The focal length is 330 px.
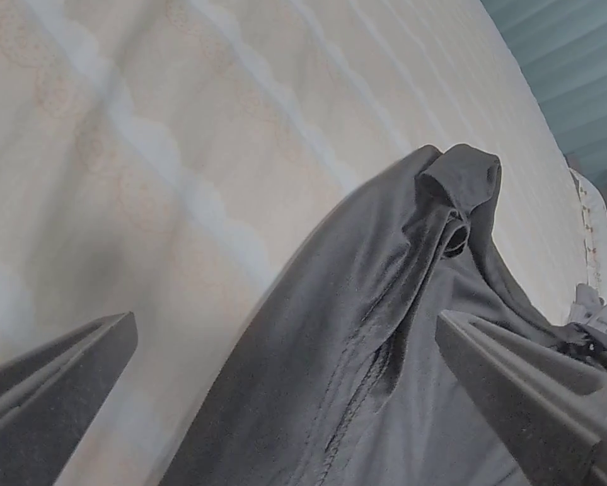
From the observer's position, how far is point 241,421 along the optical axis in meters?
0.118

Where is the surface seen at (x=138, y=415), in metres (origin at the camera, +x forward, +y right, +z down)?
(0.103, -0.055, 0.062)

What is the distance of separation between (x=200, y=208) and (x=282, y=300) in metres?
0.052

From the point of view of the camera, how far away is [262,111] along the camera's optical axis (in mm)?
153

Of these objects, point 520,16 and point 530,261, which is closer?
point 530,261

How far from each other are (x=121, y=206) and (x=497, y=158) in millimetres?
250

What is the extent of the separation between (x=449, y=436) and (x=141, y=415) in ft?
0.680

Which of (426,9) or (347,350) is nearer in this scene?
(347,350)

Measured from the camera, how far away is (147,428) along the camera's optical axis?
0.104 metres

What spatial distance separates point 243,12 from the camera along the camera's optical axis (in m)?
0.152

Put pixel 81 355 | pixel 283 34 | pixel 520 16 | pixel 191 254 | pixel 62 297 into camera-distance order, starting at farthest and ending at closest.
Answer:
pixel 520 16 > pixel 283 34 > pixel 191 254 > pixel 62 297 > pixel 81 355

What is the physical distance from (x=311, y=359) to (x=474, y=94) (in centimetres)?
44.1

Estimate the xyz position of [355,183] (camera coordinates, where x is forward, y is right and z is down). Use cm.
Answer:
(19.2, 3.1, -3.4)

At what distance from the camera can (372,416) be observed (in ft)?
0.545

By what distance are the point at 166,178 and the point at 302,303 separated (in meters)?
0.079

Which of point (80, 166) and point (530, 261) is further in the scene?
point (530, 261)

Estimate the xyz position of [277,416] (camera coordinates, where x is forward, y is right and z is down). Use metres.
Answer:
(0.129, -0.009, 0.070)

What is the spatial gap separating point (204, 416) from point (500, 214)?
38.2cm

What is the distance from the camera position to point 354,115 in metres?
0.203

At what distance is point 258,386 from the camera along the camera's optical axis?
0.410 feet

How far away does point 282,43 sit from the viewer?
0.169 meters

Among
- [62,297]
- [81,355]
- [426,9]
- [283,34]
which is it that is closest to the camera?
[81,355]

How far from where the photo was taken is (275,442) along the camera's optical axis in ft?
0.412
